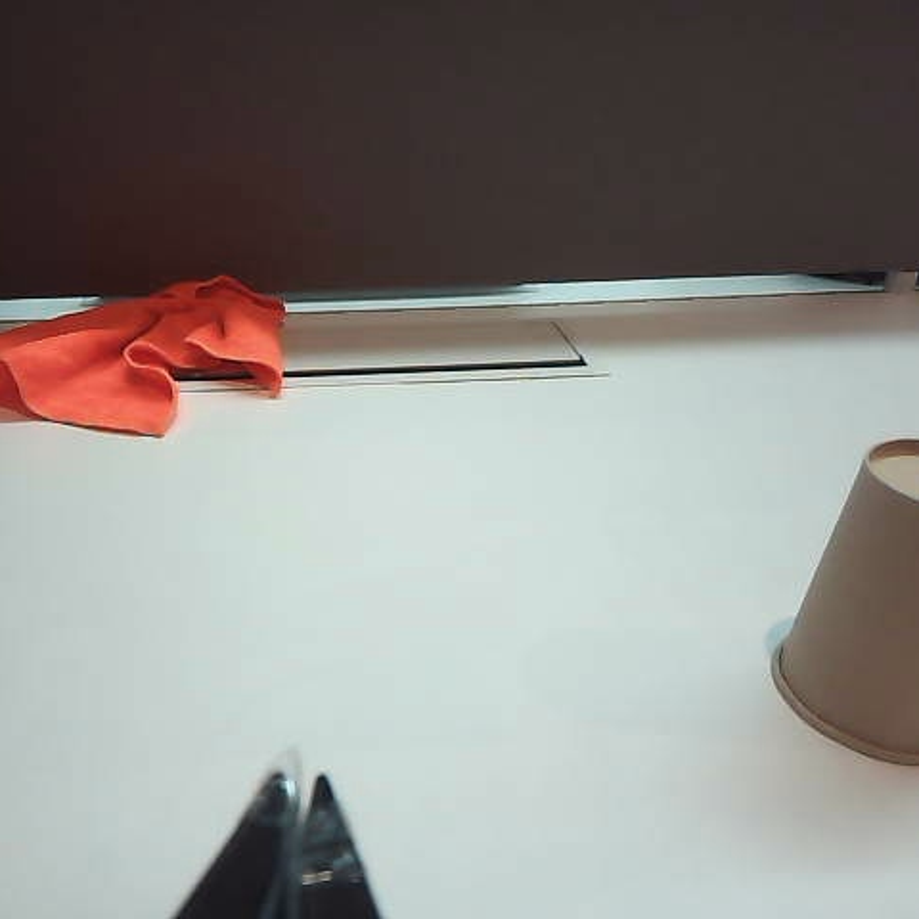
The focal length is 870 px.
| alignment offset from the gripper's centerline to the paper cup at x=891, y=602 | 17.6 centimetres right and 10.1 centimetres down. |
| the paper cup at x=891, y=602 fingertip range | 26.2 centimetres. |
